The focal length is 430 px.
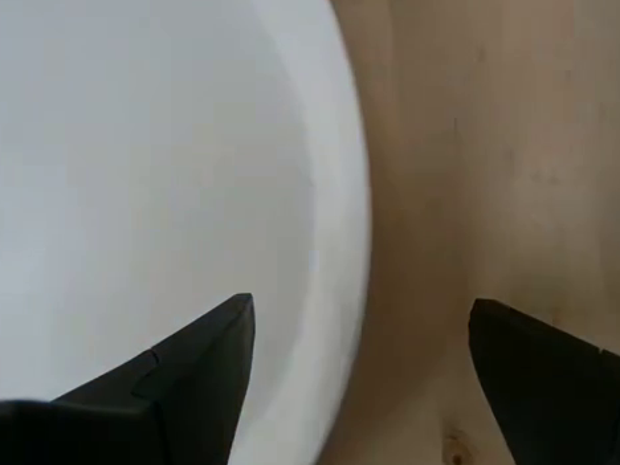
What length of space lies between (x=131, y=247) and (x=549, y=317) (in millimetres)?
121

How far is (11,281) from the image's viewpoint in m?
0.149

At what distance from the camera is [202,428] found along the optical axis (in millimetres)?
73

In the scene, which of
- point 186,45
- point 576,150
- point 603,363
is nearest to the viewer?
point 603,363

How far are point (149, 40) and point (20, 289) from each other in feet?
0.309

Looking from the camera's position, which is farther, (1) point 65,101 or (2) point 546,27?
(1) point 65,101

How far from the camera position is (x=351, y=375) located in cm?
11.7

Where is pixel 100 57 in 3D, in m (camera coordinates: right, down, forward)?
(-0.065, -0.054, 0.135)

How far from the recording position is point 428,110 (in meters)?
0.109

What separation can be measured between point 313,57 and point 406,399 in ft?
0.309

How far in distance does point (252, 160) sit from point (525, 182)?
0.237ft

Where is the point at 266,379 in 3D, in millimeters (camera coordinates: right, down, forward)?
(-12, 43, 125)

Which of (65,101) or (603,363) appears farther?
(65,101)

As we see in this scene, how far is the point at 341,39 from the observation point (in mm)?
112

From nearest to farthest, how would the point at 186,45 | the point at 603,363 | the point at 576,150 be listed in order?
the point at 603,363, the point at 576,150, the point at 186,45

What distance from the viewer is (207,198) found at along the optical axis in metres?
0.128

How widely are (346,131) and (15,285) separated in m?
0.125

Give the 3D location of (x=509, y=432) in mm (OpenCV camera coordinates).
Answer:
(40, 41, 85)

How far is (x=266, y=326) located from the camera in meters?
0.124

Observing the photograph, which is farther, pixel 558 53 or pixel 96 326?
pixel 96 326

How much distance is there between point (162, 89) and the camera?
0.425ft

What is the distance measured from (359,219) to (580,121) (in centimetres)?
5.8

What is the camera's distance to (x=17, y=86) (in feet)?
0.471
